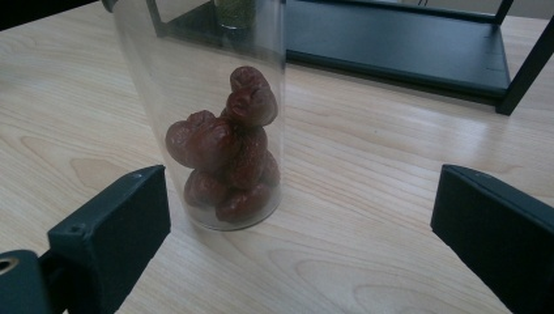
Which one is closer to the lens, the spot at (x=234, y=169) or the spot at (x=476, y=84), in this image?
the spot at (x=234, y=169)

Which one is closer to the lens, the spot at (x=208, y=121) or the spot at (x=51, y=85), in this image?
the spot at (x=208, y=121)

Which one is closer to the lens, the spot at (x=54, y=88) or the spot at (x=353, y=196), in this image?
the spot at (x=353, y=196)

Give me the depth of the spot at (x=461, y=238). In millimetres, please.
81 millimetres

Tell me the distance between the spot at (x=51, y=85) and the spot at (x=234, y=169). In millimetres, please.
262 millimetres

